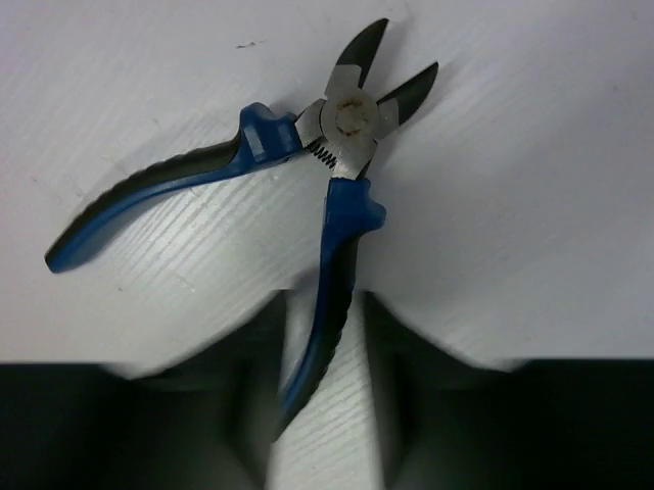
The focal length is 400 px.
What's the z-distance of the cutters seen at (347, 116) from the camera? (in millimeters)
113
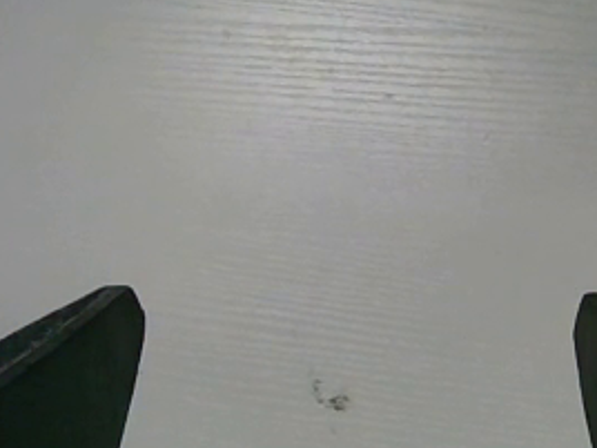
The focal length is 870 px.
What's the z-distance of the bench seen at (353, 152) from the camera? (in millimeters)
369
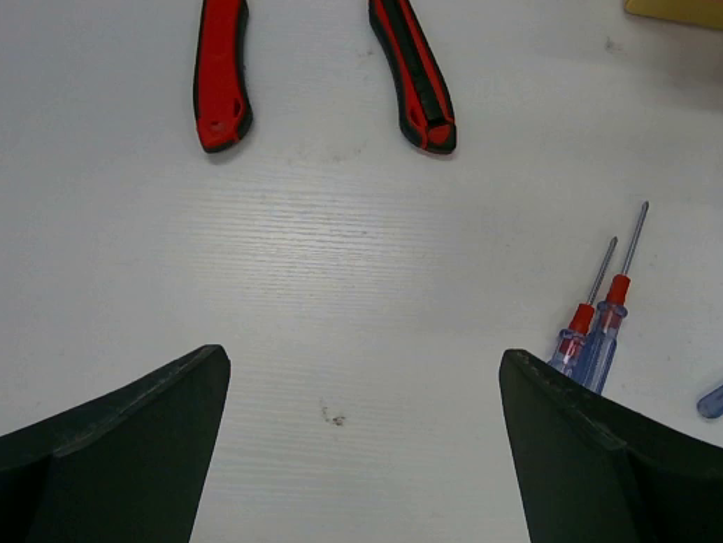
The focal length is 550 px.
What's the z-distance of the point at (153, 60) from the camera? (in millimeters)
423
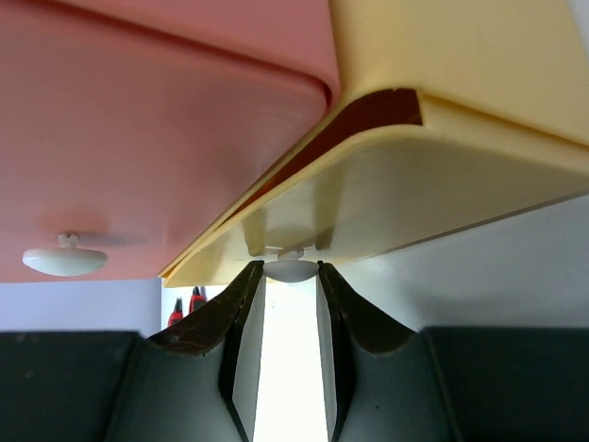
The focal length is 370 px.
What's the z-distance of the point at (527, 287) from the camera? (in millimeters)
102
